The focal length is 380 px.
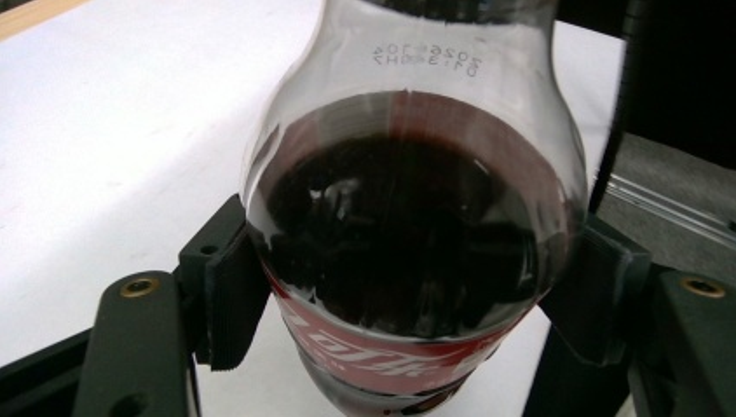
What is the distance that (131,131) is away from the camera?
0.900 feet

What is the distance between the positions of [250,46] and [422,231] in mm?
339

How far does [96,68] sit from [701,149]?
1430mm

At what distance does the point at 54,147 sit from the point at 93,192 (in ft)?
0.188

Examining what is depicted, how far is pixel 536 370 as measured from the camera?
0.627ft

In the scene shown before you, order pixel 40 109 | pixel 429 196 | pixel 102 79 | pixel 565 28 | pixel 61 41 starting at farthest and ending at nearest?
pixel 565 28 → pixel 61 41 → pixel 102 79 → pixel 40 109 → pixel 429 196

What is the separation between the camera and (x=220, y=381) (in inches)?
7.17

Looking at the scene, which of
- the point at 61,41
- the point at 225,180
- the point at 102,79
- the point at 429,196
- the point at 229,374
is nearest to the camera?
the point at 429,196

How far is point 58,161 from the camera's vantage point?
256 mm

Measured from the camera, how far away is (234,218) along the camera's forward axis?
8.7 centimetres

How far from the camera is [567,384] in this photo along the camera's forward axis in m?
0.188

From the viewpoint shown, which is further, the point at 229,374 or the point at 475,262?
the point at 229,374

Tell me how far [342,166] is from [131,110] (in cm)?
29.1

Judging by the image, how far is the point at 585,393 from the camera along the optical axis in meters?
0.186

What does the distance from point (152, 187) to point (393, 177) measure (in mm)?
234

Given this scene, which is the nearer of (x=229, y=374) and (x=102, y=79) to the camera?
(x=229, y=374)

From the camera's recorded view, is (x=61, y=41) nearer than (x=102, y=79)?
No

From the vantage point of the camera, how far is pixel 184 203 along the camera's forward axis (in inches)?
9.47

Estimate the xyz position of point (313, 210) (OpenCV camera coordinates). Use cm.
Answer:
(-1.0, 0.0, 6.6)

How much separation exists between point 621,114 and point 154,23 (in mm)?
425

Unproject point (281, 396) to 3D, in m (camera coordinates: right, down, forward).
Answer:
(-0.041, 0.090, 0.179)

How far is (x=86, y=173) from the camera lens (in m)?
0.251

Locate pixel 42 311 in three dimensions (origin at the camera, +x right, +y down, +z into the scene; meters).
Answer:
(-0.171, 0.054, 0.197)
